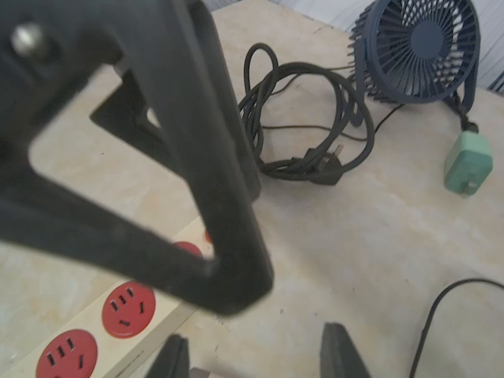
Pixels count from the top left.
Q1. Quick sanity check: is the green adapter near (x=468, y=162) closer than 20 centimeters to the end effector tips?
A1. Nope.

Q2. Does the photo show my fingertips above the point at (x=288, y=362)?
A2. Yep.

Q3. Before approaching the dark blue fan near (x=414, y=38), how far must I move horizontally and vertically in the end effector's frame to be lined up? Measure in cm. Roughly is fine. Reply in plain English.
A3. To line the gripper up with the dark blue fan near (x=414, y=38) in its own frame, it should move 19 centimeters to the right and 4 centimeters up.

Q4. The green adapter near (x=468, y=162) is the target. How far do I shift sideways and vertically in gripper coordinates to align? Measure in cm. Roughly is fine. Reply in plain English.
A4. In the gripper's own frame, pointing the fingers straight at the green adapter near (x=468, y=162) calls for a shift of 21 centimeters to the right and 5 centimeters down.

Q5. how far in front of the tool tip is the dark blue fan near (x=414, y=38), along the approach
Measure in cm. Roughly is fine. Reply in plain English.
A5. The forward distance from the fingertips along the gripper's pointing direction to the dark blue fan near (x=414, y=38) is 30 centimeters.

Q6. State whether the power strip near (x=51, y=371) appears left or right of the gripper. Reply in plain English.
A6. Aligning the TCP with the power strip near (x=51, y=371) requires a shift to the left.

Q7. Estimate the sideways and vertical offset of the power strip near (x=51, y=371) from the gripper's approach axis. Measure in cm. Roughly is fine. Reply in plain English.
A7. To center the power strip near (x=51, y=371) on the tool axis, the gripper moves 12 centimeters to the left and 11 centimeters down.

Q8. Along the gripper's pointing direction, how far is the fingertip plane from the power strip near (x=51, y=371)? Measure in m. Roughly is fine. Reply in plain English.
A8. The forward distance from the fingertips along the gripper's pointing direction to the power strip near (x=51, y=371) is 0.06 meters.

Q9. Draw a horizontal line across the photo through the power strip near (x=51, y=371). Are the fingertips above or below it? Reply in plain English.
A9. The fingertips appear above the power strip near (x=51, y=371) in the photo.

